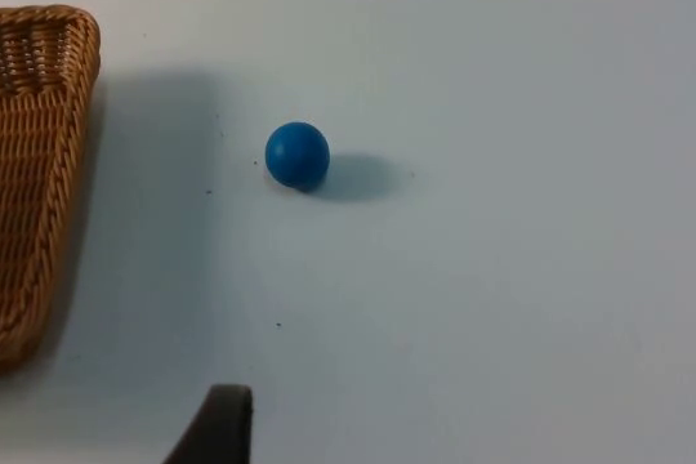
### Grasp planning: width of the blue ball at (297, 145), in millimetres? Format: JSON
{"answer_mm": 40}

